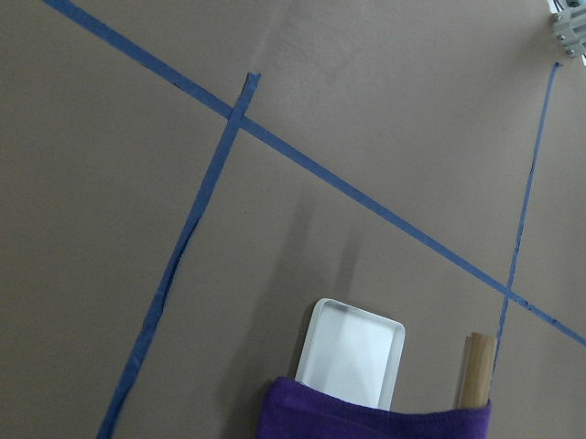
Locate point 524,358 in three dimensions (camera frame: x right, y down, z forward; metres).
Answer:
(0.295, 0.174, 0.543)

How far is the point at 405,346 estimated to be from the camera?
1.364ft

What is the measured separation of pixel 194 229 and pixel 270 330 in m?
0.100

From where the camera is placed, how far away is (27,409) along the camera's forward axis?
23.7 centimetres

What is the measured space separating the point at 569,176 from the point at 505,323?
0.864 feet

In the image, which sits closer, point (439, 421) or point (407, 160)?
point (439, 421)

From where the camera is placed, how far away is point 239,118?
12.48 inches

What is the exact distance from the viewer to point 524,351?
0.543 m

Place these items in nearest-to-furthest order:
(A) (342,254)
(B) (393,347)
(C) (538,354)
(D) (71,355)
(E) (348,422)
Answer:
(D) (71,355) → (E) (348,422) → (A) (342,254) → (B) (393,347) → (C) (538,354)

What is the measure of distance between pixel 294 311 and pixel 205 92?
7.07 inches

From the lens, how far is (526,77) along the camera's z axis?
55.8 cm

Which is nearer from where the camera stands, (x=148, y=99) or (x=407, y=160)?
(x=148, y=99)

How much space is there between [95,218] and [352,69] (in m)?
0.251

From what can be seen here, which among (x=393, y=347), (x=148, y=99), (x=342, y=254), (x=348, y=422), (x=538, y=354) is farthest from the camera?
(x=538, y=354)

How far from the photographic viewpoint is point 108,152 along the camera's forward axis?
10.40 inches

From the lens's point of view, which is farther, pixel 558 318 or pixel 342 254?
pixel 558 318

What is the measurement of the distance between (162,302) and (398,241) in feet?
0.763

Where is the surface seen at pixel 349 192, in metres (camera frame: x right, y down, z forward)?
(0.050, -0.026, 0.378)

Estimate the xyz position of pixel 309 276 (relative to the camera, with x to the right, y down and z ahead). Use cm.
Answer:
(1.3, 4.5, 35.1)

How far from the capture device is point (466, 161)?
47.8 cm

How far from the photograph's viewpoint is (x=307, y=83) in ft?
1.159

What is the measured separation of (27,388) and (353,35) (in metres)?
0.363

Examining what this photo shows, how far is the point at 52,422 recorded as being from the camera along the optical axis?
0.802 feet
